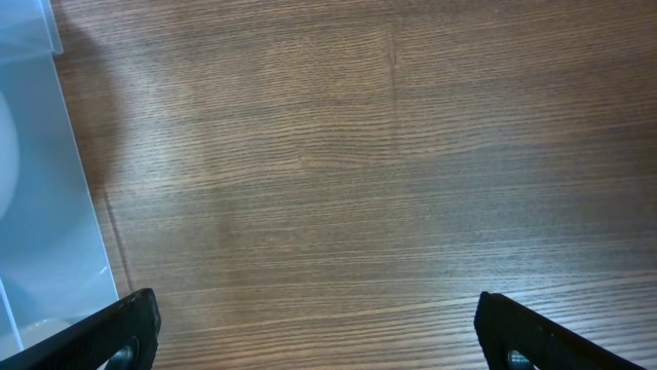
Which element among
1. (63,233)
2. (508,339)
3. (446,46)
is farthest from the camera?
(63,233)

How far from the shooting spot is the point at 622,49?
0.785ft

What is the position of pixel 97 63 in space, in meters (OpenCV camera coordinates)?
(-0.172, -0.091, 0.248)

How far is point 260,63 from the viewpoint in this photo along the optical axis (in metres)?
0.25

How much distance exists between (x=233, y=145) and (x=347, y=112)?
0.297 ft

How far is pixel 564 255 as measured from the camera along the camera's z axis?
0.865ft

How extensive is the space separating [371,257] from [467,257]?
0.253 feet

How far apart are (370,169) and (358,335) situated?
0.460 feet

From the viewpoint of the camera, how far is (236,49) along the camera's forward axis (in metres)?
0.24

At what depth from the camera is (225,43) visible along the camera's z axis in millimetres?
244

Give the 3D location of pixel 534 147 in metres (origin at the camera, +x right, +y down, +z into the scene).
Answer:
(0.159, -0.027, 0.251)

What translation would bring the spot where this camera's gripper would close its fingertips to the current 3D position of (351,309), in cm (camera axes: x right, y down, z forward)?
(2.2, 6.9, 18.0)

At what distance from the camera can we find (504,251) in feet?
0.87

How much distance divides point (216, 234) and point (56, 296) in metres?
0.15

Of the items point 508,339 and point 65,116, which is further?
point 65,116

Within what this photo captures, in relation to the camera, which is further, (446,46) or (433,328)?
(433,328)

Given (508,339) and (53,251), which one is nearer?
(508,339)

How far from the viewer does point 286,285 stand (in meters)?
0.27

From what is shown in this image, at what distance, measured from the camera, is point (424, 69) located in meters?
0.24

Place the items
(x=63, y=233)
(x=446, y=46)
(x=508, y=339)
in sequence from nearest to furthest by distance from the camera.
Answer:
(x=508, y=339), (x=446, y=46), (x=63, y=233)

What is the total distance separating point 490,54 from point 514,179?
0.10m

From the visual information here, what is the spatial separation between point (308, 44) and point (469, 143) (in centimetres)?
14.1

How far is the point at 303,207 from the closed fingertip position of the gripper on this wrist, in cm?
16.9

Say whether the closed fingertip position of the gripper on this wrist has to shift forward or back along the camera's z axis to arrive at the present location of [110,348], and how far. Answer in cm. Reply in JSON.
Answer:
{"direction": "back", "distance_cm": 2.2}

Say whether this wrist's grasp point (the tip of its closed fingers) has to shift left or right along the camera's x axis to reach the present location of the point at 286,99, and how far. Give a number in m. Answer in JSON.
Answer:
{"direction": "left", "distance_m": 0.029}

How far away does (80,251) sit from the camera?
272mm

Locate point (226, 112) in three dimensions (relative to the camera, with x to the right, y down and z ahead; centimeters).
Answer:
(-7.5, -5.4, 25.2)
